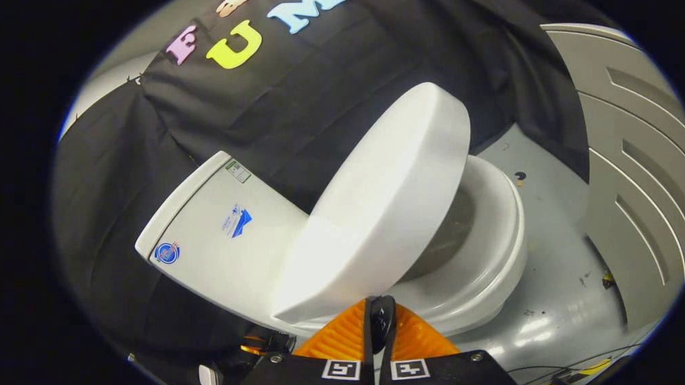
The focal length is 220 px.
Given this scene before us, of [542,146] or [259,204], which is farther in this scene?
[542,146]

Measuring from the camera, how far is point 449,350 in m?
0.07

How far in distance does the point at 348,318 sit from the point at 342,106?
1.06m

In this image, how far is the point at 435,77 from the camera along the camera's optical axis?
0.87 m

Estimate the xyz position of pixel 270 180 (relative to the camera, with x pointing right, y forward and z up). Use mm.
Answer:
(-414, 1231, 84)

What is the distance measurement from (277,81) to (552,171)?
1.31 meters

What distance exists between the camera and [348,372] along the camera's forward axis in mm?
55

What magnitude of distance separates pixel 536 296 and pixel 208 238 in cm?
73.2

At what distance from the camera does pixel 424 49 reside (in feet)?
2.63

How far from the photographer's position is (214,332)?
768 mm

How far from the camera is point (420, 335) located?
0.08m

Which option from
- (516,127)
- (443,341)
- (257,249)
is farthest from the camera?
(516,127)

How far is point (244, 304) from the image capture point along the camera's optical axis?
1.120 feet

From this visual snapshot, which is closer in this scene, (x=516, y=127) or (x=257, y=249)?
(x=257, y=249)

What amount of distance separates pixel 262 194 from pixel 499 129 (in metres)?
1.17

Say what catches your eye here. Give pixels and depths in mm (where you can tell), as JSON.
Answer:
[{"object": "grey floor", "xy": [551, 281], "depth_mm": 307}, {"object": "lid", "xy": [381, 207]}, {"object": "seat", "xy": [491, 261]}, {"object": "bowl", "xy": [446, 233]}, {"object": "grey panelled wall", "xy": [641, 159]}]

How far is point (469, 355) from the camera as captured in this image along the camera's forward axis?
2.13 inches

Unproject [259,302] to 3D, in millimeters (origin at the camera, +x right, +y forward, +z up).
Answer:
(-171, 362, -234)
